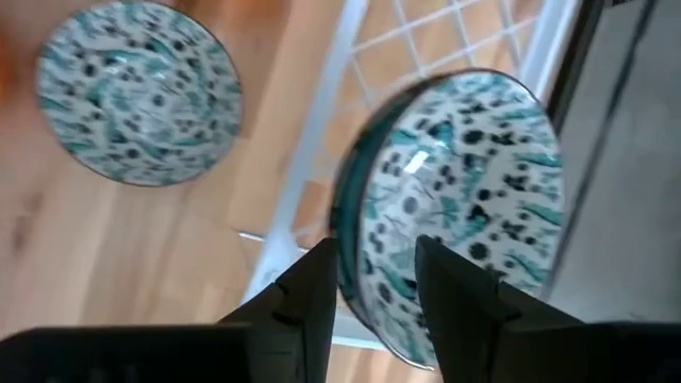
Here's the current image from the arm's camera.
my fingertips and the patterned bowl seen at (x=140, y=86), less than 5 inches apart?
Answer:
nope
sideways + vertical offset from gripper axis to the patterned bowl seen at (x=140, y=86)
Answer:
left: 6.7 inches and up: 1.6 inches
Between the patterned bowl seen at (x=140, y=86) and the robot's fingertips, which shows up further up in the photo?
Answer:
the patterned bowl seen at (x=140, y=86)
